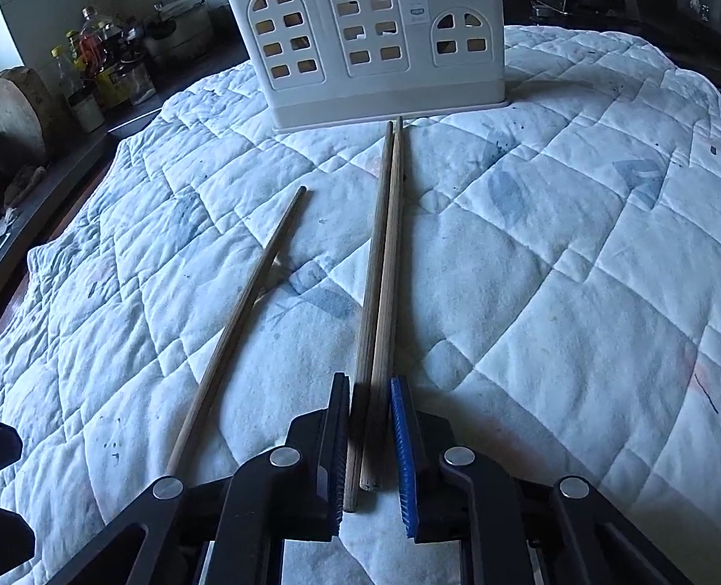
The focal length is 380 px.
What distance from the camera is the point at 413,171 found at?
214mm

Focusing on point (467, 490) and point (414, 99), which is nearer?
point (467, 490)

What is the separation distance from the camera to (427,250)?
0.17 meters

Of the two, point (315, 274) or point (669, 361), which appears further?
point (315, 274)

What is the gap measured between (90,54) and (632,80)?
3.340 feet

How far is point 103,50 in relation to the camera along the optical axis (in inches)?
22.93

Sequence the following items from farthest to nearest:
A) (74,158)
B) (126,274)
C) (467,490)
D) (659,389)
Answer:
(74,158) → (126,274) → (659,389) → (467,490)

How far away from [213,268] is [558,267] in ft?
0.57

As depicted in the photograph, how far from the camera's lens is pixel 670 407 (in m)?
0.10

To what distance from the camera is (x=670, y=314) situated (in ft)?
0.40

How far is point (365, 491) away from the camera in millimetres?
110

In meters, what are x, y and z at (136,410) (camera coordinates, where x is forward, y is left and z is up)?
(0.148, 0.104, -0.055)

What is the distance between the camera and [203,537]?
0.06 meters

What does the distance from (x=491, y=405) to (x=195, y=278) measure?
0.16 metres

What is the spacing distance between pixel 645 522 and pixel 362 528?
0.10 m

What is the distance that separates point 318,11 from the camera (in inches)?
7.96

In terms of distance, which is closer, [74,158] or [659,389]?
[659,389]

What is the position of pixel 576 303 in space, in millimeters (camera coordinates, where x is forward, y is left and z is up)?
(138, -88, -5)

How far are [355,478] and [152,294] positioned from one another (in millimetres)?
158

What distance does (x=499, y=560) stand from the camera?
5.0 cm

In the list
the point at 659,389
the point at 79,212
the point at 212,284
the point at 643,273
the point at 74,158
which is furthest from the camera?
the point at 74,158

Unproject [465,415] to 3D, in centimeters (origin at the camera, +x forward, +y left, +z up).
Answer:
(12.1, -3.6, -4.2)

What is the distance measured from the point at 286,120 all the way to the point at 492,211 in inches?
7.39
